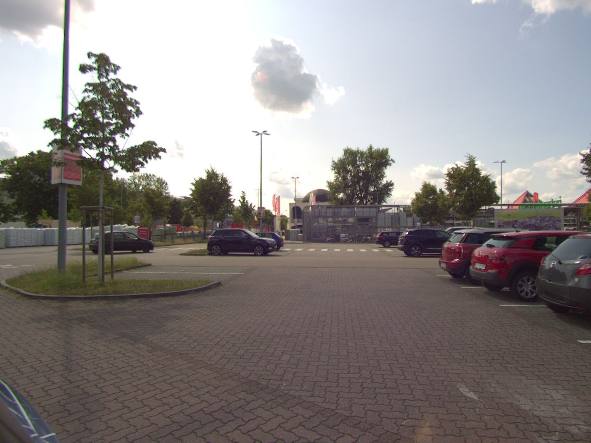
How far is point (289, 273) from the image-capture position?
13.0 m

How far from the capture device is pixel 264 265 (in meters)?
15.9

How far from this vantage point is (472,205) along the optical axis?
22.5m

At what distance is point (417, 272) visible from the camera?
13.3 m

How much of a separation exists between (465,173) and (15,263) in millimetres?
25015

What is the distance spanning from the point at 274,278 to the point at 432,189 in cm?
2558

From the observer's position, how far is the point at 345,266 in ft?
51.0

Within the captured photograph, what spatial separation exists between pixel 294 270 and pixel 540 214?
140 feet

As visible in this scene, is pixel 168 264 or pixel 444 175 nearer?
pixel 168 264

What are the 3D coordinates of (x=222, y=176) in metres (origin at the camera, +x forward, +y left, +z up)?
(25.44, 4.96, 3.01)

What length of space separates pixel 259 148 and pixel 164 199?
12302 mm

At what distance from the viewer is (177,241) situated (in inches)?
1583

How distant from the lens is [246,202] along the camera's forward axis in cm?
3474

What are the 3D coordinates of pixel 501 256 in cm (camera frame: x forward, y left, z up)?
(782, -447, -74)

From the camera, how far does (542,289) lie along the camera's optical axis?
6.12 metres

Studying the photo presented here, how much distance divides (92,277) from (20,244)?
3455cm

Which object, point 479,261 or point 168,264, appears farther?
point 168,264

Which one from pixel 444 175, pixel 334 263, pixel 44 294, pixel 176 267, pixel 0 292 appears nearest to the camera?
pixel 44 294

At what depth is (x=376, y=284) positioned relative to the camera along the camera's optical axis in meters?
10.5

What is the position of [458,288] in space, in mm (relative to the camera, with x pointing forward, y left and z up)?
(9644, -4349, -1726)

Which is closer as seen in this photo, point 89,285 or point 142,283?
point 89,285

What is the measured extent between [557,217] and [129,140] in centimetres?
5006

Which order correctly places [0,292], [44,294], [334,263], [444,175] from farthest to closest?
[444,175]
[334,263]
[0,292]
[44,294]
